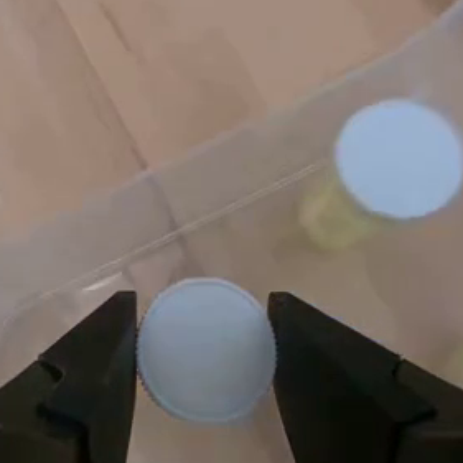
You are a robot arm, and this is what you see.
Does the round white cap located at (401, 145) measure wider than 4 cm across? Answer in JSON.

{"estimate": false}

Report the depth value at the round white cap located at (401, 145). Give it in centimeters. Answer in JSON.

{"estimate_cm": 10.9}

